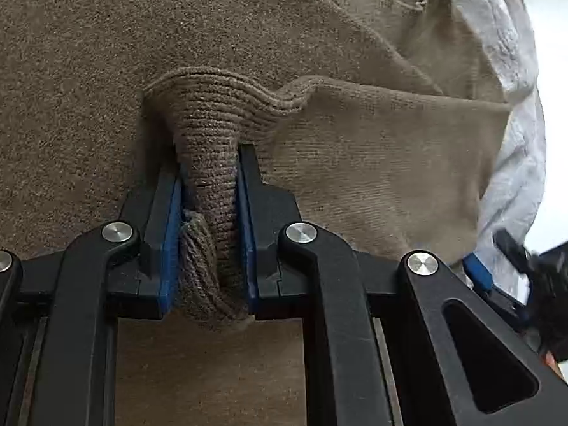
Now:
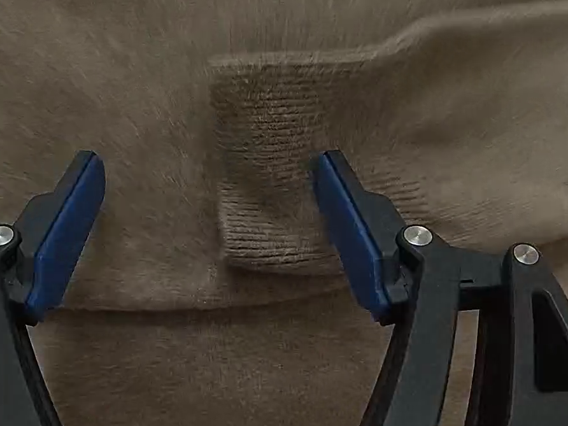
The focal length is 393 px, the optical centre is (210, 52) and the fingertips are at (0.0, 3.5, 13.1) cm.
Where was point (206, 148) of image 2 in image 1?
[94, 131]
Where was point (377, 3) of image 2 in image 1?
[287, 36]
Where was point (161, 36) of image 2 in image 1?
out of view
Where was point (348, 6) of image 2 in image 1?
[263, 29]
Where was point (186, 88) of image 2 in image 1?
[85, 53]
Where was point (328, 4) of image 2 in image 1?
[246, 18]
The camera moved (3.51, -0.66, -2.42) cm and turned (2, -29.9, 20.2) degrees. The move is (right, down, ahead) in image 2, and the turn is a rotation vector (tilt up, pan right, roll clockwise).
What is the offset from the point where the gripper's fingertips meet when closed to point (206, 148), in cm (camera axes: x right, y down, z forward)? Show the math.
In image 1: (94, 131)
Lens distortion: small
Without the rotation = (94, 131) rotated by (-2, 29.9, -20.2) degrees = (338, 145)
Shift in x = 338 - 206 = 132 px
Pixels from centre = 338 - 210 = 128 px
Depth = (focal length * move right - pixels from centre * move ahead) / shift = (393 * 3.51 - 128 * (-2.42)) / 132 = (1379.43 - (-309.76)) / 132 = 1689.19 / 132 = 12.8 cm
Right of the camera = (x - centre x) * depth / focal length = (206 - 210) * 12.8 / 393 = -0.1 cm
Down from the camera = (y - centre y) * depth / focal length = (148 - 52) * 12.8 / 393 = 3.1 cm
Offset = (right, down, depth) - fingertips = (-0.1, 3.1, 12.8) - (0.0, 3.5, 13.1) = (-0.1, -0.4, -0.3) cm
If I closed now, would that point be between the fingertips? yes
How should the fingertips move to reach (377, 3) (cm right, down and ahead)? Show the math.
In image 1: (287, 36)
Lens distortion: too large to triangulate
Depth: about 15.4 cm
Right of the camera: about 7.1 cm
Down from the camera: about -2.1 cm
Offset = (right, down, depth) - fingertips = (7.1, -2.1, 15.4) - (0.0, 3.5, 13.1) = (7.1, -5.6, 2.3) cm
If I closed now, would that point be between the fingertips? no
